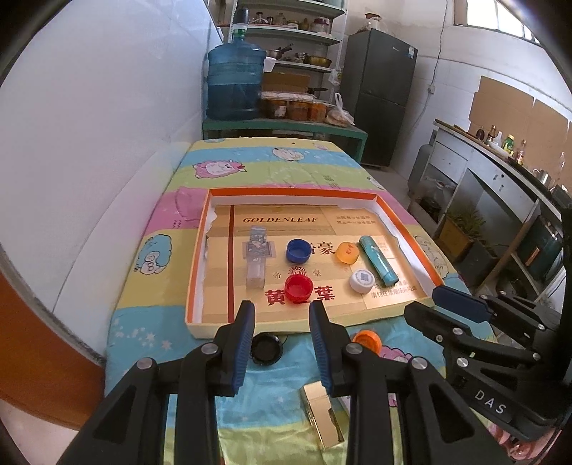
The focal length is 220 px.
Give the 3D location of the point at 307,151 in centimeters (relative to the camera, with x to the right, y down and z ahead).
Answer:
(7.3, -29.2, 60.6)

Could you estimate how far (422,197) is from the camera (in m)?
1.375

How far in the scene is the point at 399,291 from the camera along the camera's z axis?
0.252m

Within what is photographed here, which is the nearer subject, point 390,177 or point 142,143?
point 142,143

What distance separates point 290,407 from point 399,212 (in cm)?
41.1

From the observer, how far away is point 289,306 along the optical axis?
225mm

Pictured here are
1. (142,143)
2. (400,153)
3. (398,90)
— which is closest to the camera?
(142,143)

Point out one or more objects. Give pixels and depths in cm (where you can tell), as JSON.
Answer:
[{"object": "black cap", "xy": [265, 347], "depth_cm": 17.9}, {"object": "orange-rimmed shallow box", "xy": [199, 250], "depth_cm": 23.8}, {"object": "orange cap", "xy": [368, 340], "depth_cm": 19.5}, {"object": "water jug", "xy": [235, 83]}, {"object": "red cap", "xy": [298, 288], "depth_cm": 24.0}, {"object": "gold lighter", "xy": [321, 414], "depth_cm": 13.5}]

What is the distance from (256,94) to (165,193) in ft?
2.519

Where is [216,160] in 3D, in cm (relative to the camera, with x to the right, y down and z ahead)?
(-16.7, -22.4, 49.9)

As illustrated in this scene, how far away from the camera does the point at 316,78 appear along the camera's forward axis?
1706mm

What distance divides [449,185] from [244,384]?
1609 mm

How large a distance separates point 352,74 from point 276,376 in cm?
226.3

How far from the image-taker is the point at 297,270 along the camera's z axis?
0.848 ft

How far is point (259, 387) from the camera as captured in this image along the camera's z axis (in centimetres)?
16.1

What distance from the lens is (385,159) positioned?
2.043m

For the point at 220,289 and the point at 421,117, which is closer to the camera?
the point at 220,289

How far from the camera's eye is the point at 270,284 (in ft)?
0.791
